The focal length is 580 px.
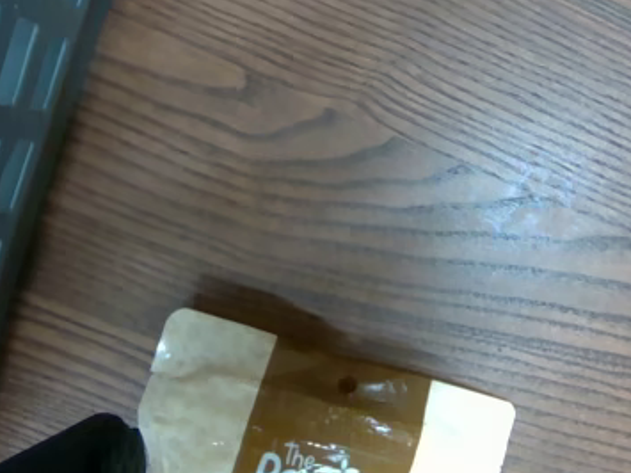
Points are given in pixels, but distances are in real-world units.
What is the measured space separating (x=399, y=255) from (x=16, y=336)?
0.554 ft

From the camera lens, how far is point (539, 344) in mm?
249

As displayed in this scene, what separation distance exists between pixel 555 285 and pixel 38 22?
0.215 metres

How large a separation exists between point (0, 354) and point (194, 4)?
172 millimetres

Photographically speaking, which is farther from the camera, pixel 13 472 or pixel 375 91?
pixel 375 91

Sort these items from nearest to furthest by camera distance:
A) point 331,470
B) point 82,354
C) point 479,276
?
point 331,470 → point 479,276 → point 82,354

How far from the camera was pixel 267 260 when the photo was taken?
25.7 cm

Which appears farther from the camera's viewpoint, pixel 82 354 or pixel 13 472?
pixel 82 354

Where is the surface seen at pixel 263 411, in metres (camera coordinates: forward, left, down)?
(0.231, 0.019, 0.068)

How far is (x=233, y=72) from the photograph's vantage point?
9.91 inches

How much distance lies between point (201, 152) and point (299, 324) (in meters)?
0.085

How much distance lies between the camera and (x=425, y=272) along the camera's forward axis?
0.823ft

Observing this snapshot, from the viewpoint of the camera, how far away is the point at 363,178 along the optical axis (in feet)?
0.820

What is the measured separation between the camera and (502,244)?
0.808ft

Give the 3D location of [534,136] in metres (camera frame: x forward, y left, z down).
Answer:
(0.241, -0.095, -0.044)

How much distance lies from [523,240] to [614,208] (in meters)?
0.043

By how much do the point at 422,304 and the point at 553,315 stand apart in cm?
6.0

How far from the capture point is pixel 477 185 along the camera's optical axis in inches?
9.65

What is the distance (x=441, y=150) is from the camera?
0.246 meters

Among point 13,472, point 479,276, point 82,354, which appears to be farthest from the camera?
point 82,354

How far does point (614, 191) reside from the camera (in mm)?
239

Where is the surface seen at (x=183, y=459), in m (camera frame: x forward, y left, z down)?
(0.231, 0.049, 0.086)
